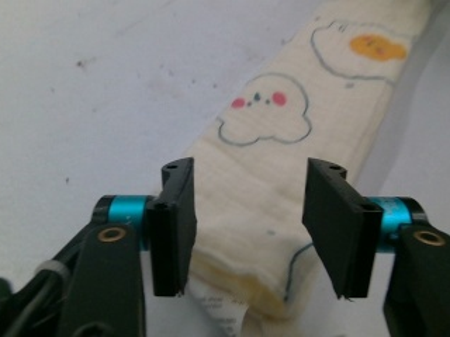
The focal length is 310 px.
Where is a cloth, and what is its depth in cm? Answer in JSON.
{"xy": [307, 110], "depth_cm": 16.4}
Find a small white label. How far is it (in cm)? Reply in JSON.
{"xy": [224, 306], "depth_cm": 11.3}
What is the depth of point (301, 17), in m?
0.255
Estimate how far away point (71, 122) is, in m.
0.173
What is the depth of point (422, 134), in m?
0.194
